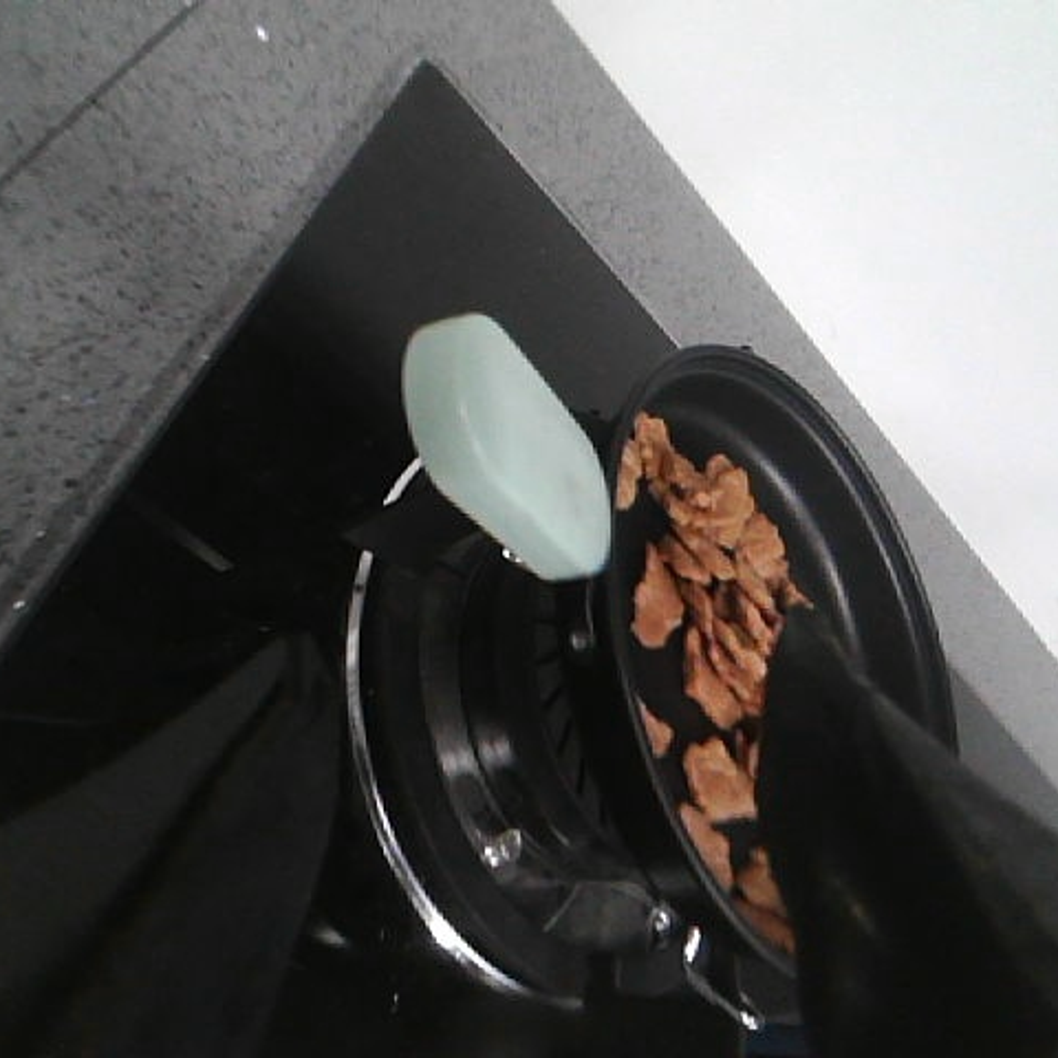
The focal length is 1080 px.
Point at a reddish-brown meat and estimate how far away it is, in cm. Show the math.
Pixel: (655, 596)
Endpoints: (655, 647), (662, 561)
Size in pixels = sqrt((662 - 655)^2 + (647 - 561)^2) = 86 px
Physical size ≈ 2.2 cm
Depth = focal length * physical size / size in pixels = 1080 * 2.2 / 86 = 27.6 cm
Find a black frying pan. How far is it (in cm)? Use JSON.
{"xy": [719, 397], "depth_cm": 31.5}
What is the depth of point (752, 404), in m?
0.32
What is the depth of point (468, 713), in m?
0.29
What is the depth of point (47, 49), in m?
0.27
